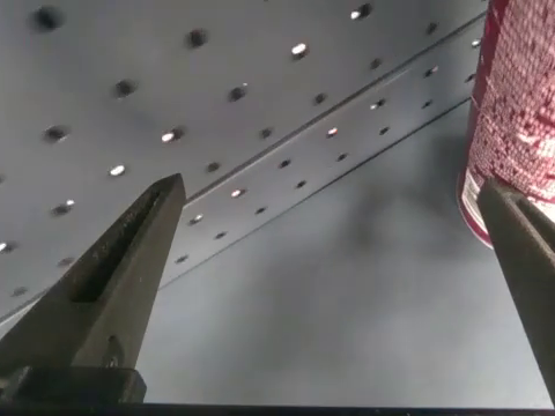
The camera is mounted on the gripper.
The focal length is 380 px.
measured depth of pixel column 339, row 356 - 0.171 m
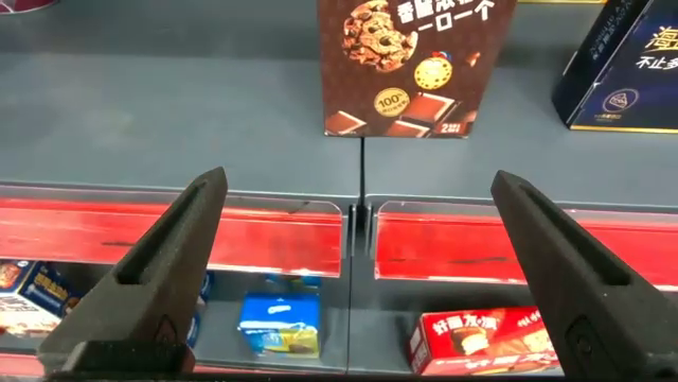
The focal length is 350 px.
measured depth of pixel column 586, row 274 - 0.078 m
